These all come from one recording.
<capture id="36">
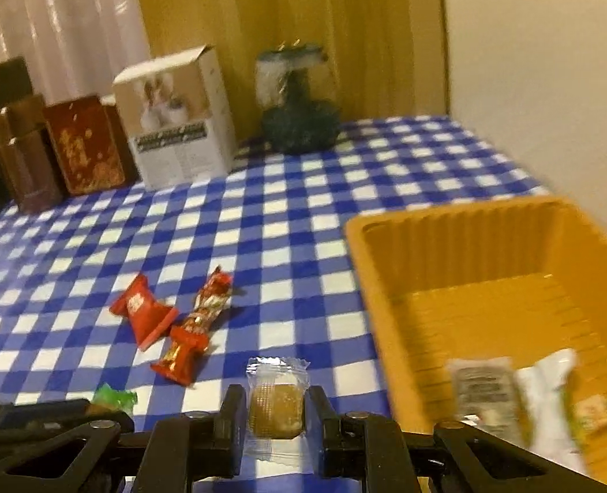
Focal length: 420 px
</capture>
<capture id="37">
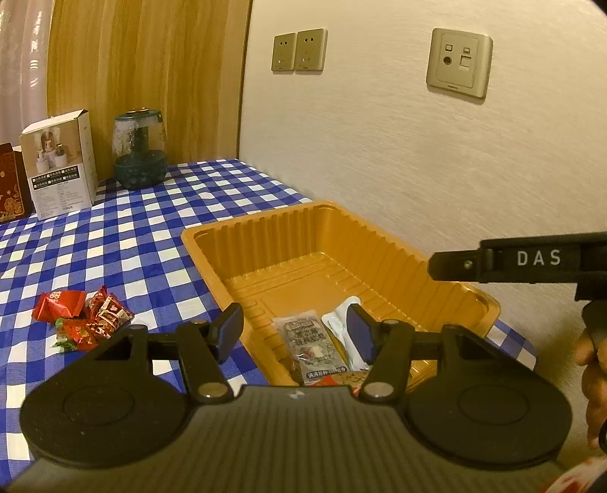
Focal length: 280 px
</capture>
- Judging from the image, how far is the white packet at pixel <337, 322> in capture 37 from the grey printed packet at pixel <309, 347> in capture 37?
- 47 mm
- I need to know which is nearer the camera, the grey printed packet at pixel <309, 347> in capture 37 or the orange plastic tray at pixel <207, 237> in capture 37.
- The grey printed packet
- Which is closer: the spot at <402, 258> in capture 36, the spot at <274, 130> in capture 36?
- The spot at <402, 258> in capture 36
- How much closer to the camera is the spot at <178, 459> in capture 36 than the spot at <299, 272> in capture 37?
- 286 mm
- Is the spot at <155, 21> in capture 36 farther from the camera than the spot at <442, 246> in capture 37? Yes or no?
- Yes
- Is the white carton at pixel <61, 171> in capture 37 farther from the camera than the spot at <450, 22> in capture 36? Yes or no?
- No
